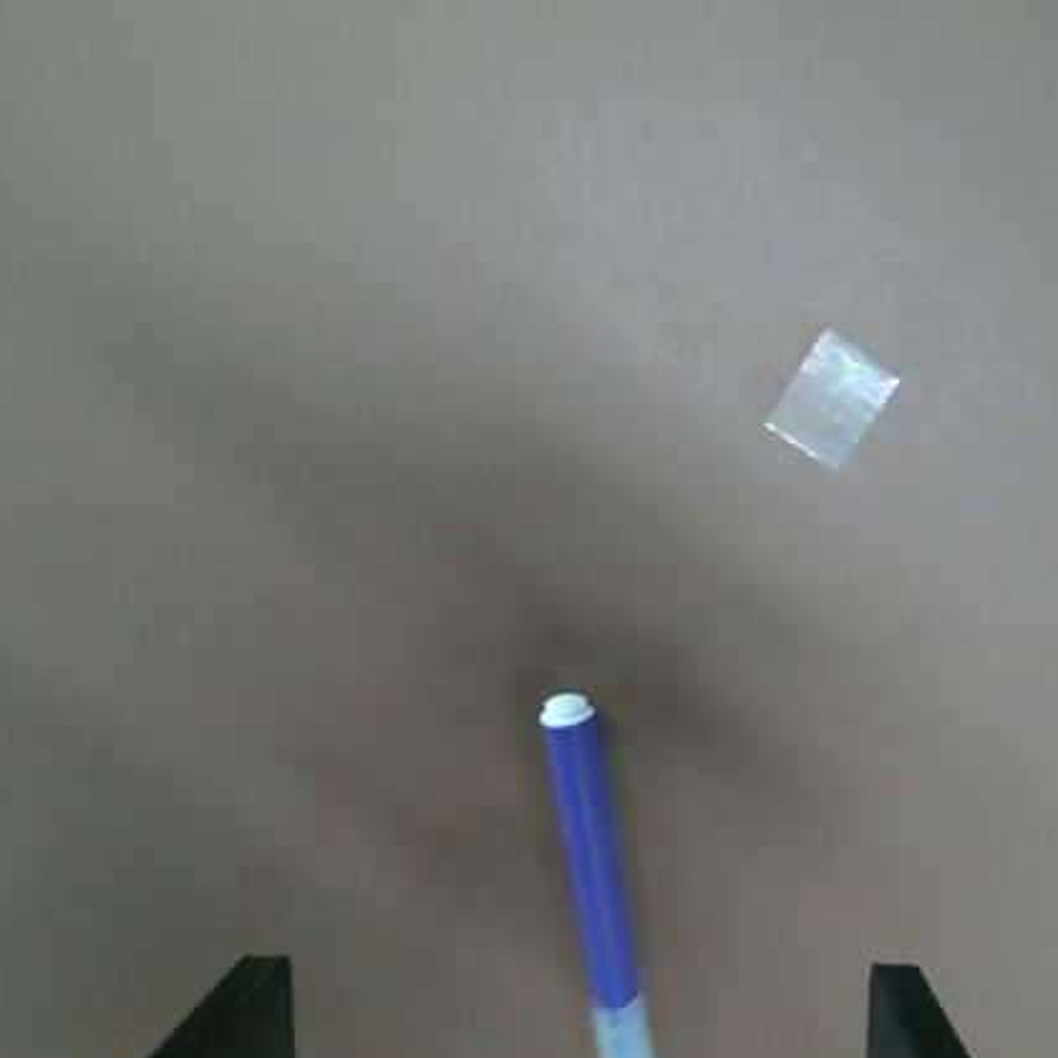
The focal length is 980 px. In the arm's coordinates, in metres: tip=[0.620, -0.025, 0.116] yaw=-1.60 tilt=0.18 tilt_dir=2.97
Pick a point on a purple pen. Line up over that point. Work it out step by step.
Purple pen: at (573, 741)
Going straight down, the gripper lands at: (619, 717)
Error right in the picture ≈ -0.013 m
Error up in the picture ≈ -0.003 m
Picture right, in the arm's axes = (cos(yaw), sin(yaw)) = (cos(-1.60), sin(-1.60)) = (-0.029, -1.000)
Picture up, in the arm's axes = (-sin(yaw), cos(yaw)) = (1.000, -0.029)
Move = error right × picture right + error up × picture up = -0.013 × (-0.029, -1.000) + (-0.003) × (1.000, -0.029) = (-0.003, 0.013) m
Target = tip + move = (0.620, -0.025) + (-0.003, 0.013) = (0.617, -0.012) m
Length of the move = √((-0.003)² + 0.013²) = 0.013 m
Lined up before moving (within 0.02 m)? 0.013 < 0.02, so yes
